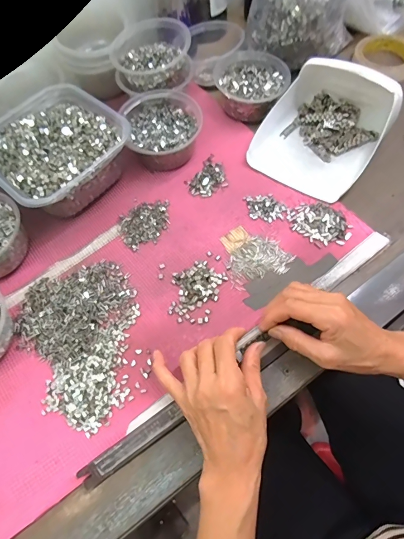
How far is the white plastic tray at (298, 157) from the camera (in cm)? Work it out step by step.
Endpoints: (363, 65), (288, 187)
Real size ≈ 19.4 cm
Apparent size = √((363 − 288)² + (187 − 65)²) = 143 px
Focal length ≈ 350 px
Depth = focal length × real size / apparent size = 350 × 19.4 / 143 = 47.5 cm
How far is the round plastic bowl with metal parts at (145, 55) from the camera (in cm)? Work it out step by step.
Endpoints: (109, 56), (188, 56)
Real size ≈ 11.6 cm
Apparent size = 188 − 109 = 79 px
Depth = focal length × real size / apparent size = 350 × 11.6 / 79 = 51.4 cm
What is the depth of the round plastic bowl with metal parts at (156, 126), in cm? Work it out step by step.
Endpoints: (119, 112), (202, 112)
Real size ≈ 11.9 cm
Apparent size = 202 − 119 = 83 px
Depth = focal length × real size / apparent size = 350 × 11.9 / 83 = 50.2 cm
